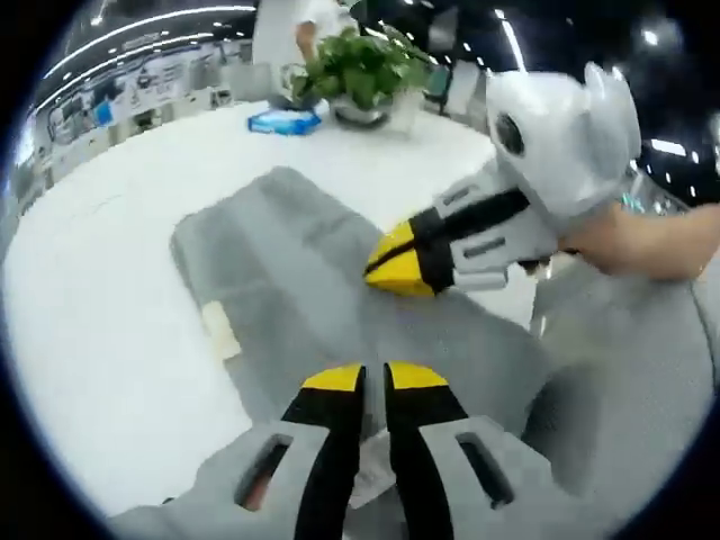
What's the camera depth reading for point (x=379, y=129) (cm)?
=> 65.9 cm
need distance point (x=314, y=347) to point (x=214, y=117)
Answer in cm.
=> 90.1 cm
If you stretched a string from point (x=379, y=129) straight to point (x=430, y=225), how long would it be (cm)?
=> 63.3 cm
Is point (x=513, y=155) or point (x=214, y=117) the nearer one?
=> point (x=513, y=155)
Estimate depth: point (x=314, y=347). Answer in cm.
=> 13.4 cm
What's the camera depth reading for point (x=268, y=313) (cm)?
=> 14.5 cm
